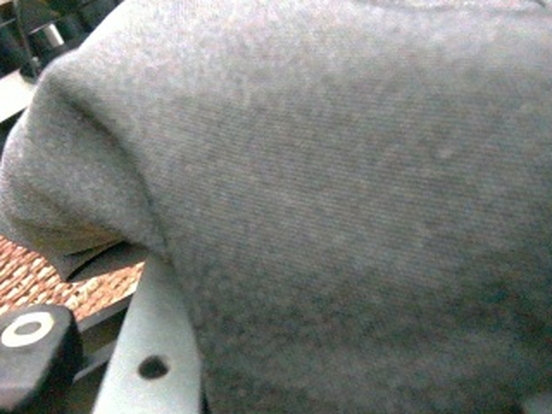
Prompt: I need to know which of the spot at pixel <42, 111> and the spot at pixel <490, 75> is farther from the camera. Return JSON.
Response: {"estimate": "spot at pixel <42, 111>"}

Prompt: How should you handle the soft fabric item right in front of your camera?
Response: Grip it gently and lift it slowly so it doesn't snag on your gripper.

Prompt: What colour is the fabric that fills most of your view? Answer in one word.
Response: Grey

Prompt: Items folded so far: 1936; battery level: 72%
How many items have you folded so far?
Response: 1936 items

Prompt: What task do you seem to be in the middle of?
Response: Possibly handling a piece of fabric

